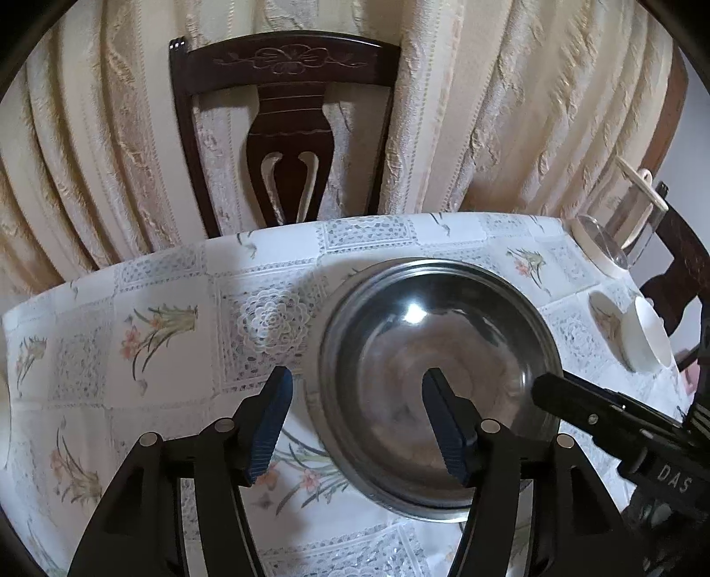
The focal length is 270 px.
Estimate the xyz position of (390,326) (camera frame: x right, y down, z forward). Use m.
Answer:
(0.023, 0.017, 0.181)

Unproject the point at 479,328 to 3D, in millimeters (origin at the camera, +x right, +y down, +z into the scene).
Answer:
(91, 20, 186)

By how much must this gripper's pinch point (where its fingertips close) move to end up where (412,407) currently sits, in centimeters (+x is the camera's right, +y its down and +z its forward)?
(3.7, 3.4, 3.4)

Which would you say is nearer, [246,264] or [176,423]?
[176,423]

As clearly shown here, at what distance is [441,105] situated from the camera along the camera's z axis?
0.332 m

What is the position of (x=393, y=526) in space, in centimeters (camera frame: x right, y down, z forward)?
(2.3, 13.7, 12.3)

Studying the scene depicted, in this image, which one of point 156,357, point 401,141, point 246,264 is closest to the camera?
point 156,357

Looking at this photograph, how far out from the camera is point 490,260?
0.905 feet

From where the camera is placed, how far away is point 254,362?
7.01 inches

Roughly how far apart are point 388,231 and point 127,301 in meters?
0.262

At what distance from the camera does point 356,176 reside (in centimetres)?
55.1

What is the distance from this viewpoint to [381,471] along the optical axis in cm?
10.8

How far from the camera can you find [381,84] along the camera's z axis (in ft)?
1.158

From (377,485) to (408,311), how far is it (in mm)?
116

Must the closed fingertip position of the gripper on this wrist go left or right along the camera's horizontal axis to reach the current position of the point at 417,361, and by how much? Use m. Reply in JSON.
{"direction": "right", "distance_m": 0.043}

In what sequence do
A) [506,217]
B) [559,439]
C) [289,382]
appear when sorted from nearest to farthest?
[559,439] < [289,382] < [506,217]

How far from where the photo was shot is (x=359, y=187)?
1.889 feet

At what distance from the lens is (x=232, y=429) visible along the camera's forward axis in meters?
0.073

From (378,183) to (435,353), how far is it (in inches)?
15.80

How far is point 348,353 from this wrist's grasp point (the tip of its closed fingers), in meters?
0.024

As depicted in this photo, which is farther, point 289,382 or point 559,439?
point 289,382

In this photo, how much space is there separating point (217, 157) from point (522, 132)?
70.7cm

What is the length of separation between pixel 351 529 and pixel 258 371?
12.1cm

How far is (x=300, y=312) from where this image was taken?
8.09 inches

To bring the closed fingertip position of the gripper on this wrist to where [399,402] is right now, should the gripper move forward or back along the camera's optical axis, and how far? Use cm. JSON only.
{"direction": "forward", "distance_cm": 3.4}

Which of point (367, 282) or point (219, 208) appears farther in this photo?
point (219, 208)

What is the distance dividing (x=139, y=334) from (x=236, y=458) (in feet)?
0.584
